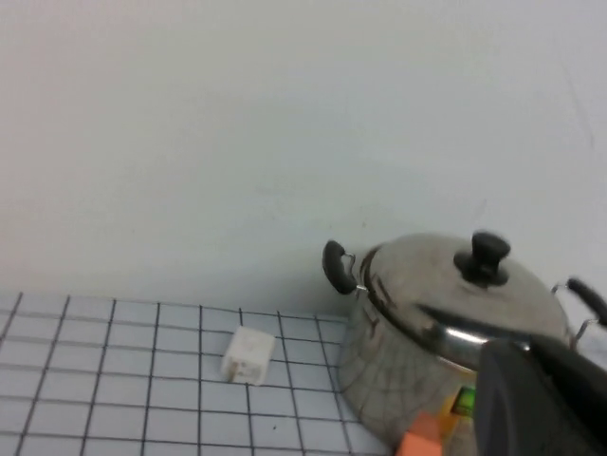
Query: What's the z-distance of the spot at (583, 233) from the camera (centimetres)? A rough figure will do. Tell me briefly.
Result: Maybe 75 cm.
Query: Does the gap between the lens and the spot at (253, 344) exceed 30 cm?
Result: yep
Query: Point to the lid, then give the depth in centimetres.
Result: (440, 289), 53 cm
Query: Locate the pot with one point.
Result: (395, 379)
